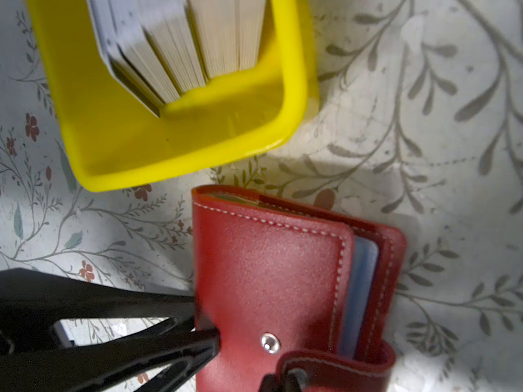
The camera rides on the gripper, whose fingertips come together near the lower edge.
fingertip aim correction toward the snap tab strap at (337,372) (meters; use signs: + is right and down):
(0.02, -0.01)
fingers to the silver stud at (271,341) forward along the tool axis (meters):
0.02
the light blue card at (364,290) left/right of gripper:
right
